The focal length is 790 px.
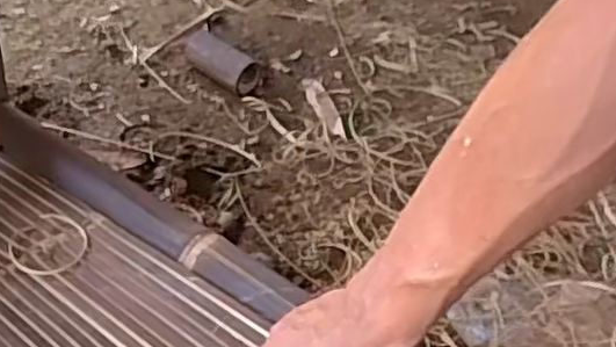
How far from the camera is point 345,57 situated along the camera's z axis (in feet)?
5.351

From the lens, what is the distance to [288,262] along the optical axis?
3.815 ft

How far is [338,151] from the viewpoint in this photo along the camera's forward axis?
1390 mm

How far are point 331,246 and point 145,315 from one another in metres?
0.580

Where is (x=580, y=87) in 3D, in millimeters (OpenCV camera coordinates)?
(114, -36, 379)

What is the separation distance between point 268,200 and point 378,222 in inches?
6.96

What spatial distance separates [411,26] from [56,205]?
3.677 feet

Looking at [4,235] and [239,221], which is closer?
[4,235]

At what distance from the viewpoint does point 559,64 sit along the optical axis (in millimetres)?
379

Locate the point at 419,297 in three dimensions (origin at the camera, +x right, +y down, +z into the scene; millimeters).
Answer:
(60, 70, 458)

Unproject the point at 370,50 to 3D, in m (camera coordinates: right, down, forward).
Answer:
(0.114, -0.240, 1.651)

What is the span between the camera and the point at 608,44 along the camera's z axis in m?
0.366

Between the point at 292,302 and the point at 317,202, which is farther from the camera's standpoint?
the point at 317,202

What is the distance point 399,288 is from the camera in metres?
0.461

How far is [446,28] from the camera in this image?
172.8cm

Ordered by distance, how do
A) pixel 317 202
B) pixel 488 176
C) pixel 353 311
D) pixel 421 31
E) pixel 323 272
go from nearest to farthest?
pixel 488 176 < pixel 353 311 < pixel 323 272 < pixel 317 202 < pixel 421 31

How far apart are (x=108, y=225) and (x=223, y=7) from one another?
1054 millimetres

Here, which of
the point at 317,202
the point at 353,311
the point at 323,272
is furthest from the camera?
the point at 317,202

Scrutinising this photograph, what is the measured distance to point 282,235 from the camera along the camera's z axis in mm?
1225

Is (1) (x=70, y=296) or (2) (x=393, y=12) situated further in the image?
(2) (x=393, y=12)

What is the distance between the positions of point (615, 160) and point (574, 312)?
2.456 feet

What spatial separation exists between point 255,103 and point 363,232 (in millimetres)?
372

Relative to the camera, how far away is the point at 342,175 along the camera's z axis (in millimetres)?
1344
